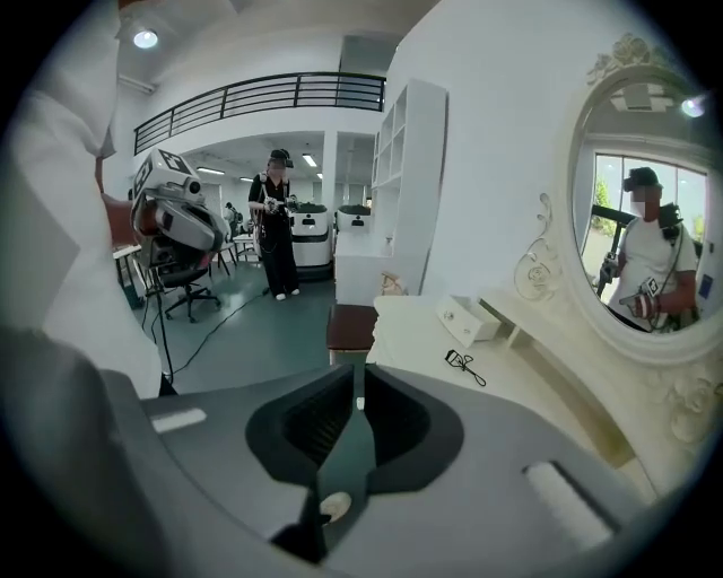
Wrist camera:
> From the camera's viewpoint, is the surface at 362,269 closer in than the surface at 454,307?
no
> Between the surface at 494,262 and the surface at 314,342, which is further from where the shot was taken?
surface at 314,342
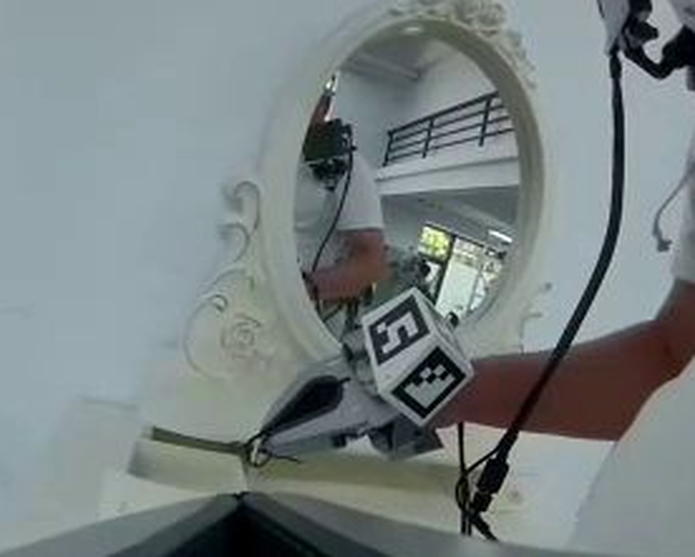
> From the camera's viewpoint, is the surface at 555,303 closer in than the surface at 195,16?
no
> Between the surface at 217,195 and the surface at 192,424, which is further from where the shot was taken?
surface at 217,195
